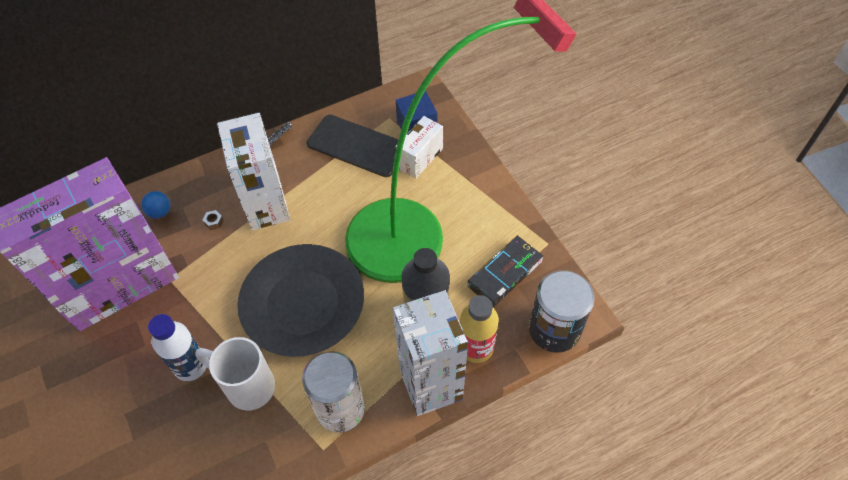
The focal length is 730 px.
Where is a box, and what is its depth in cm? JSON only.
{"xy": [253, 171], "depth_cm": 101.9}
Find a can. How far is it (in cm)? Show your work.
Location: (334, 391)
Edge pixels: (309, 400), (359, 383)
Size in pixels = √((359 − 309)² + (400 − 383)²) = 53 px
Real size ≈ 6.2 cm
Distance = focal length × real size / size in pixels = 730 × 6.2 / 53 = 85.4 cm
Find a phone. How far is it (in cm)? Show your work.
Location: (354, 145)
Edge pixels: (315, 129), (393, 159)
Size in pixels = √((393 − 315)² + (159 − 129)²) = 84 px
Real size ≈ 14.5 cm
Distance = focal length × real size / size in pixels = 730 × 14.5 / 84 = 126.0 cm
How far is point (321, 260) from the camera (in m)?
1.088
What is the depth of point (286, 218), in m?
1.133
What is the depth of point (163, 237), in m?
1.130
